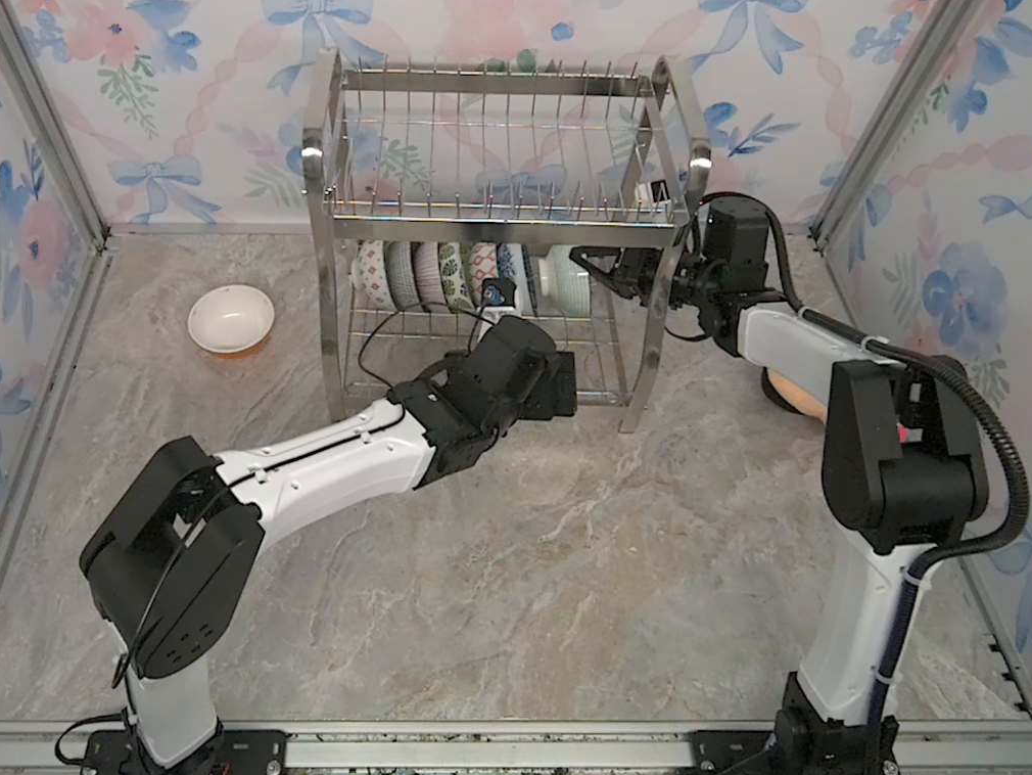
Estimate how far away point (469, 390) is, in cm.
66.8
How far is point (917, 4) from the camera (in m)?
0.979
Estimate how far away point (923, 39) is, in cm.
99.5
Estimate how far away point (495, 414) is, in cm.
67.8
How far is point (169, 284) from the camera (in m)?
1.155
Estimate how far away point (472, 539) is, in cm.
90.9
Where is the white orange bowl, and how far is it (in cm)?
(236, 322), 108.4 cm
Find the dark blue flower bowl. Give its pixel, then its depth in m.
(403, 276), 1.022 m
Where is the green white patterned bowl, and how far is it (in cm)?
(373, 290), 102.5 cm
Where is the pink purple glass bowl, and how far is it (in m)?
(430, 292), 1.025 m
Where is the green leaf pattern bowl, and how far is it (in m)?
(452, 266), 1.019 m
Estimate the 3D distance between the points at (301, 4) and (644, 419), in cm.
70.1
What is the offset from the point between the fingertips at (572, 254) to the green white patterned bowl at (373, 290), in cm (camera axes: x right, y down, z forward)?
-25.3, 4.4, 7.4
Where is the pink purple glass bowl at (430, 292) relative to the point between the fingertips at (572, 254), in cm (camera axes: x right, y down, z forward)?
-17.6, 4.7, 7.4
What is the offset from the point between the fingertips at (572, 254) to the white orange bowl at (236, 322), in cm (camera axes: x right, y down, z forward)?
-45.1, 8.8, 13.3
